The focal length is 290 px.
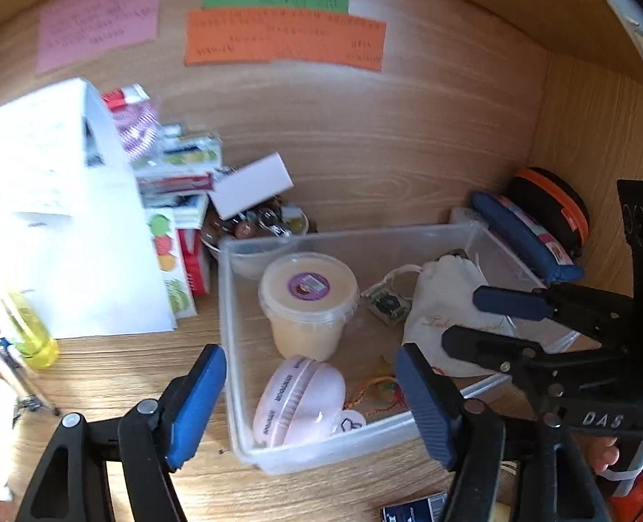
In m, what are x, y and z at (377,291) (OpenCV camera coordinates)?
(0.052, 0.028, 0.263)

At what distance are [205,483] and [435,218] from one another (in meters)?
0.43

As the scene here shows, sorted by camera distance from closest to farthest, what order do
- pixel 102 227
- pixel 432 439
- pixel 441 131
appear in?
pixel 432 439, pixel 102 227, pixel 441 131

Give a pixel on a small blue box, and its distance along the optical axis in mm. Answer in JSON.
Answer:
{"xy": [411, 518], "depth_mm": 119}

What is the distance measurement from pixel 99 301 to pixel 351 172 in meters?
0.30

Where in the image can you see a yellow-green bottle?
(29, 332)

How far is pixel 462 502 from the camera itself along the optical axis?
40 mm

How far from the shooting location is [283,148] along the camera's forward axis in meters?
0.29

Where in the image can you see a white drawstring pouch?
(449, 308)

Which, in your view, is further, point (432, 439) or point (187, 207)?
point (187, 207)

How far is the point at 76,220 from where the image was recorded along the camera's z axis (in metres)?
0.14

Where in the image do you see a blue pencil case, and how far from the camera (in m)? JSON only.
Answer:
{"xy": [529, 238], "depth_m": 0.307}

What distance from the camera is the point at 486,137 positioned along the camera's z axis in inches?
14.42

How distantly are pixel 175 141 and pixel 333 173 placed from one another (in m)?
0.18

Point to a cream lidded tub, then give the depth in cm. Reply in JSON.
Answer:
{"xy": [308, 304], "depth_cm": 17.8}

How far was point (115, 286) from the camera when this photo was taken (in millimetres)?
184

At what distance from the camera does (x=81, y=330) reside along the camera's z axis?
196 mm

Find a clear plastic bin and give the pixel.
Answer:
(237, 346)

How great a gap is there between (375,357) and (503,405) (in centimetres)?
12.6

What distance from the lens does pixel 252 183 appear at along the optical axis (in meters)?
0.23

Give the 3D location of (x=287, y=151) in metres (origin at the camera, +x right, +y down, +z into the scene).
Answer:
(-0.036, -0.119, 0.296)

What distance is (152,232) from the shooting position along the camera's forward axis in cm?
18.4
